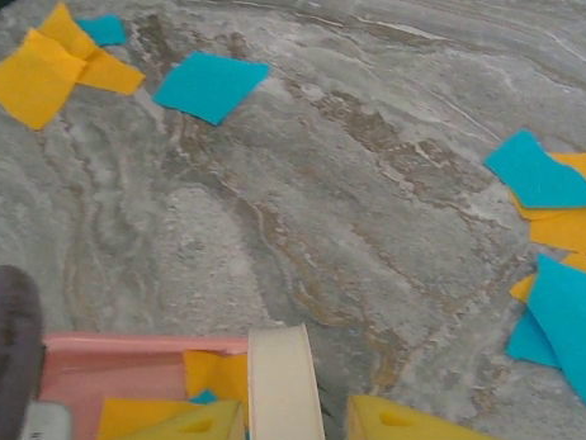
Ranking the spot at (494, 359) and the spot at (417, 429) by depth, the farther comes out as the spot at (494, 359).
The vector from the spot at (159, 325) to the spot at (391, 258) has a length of 13.2 cm.
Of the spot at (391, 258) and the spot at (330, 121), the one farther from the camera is the spot at (330, 121).
